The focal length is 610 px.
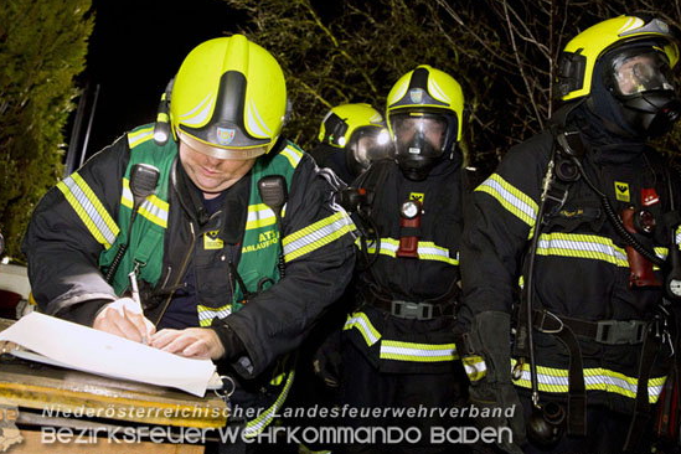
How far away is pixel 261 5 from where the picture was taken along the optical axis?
1389 centimetres

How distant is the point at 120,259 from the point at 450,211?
102 inches

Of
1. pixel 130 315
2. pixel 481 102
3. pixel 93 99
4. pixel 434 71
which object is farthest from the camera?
pixel 93 99

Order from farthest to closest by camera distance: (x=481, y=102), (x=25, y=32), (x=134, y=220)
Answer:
(x=481, y=102) > (x=25, y=32) > (x=134, y=220)

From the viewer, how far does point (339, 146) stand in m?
7.55

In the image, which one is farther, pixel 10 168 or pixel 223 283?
pixel 10 168

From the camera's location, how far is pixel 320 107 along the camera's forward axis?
1403 centimetres

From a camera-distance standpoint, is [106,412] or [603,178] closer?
[106,412]

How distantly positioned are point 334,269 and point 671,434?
1.80 metres

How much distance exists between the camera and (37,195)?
8029mm

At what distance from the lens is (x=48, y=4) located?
7.48 meters

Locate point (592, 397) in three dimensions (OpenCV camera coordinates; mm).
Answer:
(1132, 767, 2820)

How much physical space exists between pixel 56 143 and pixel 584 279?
7.66 meters

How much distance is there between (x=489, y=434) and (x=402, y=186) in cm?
234

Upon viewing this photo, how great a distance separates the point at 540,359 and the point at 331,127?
5480 mm

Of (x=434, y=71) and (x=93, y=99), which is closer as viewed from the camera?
(x=434, y=71)

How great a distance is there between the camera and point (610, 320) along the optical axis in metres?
2.90

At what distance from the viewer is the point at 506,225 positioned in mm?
2952

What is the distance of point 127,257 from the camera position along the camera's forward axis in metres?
2.74

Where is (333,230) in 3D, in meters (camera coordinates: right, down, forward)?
(-0.04, 0.01, 2.87)

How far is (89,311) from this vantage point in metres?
2.23

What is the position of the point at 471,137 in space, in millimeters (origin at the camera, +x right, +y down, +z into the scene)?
(2340, -1605, 10964)

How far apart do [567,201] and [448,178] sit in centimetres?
179
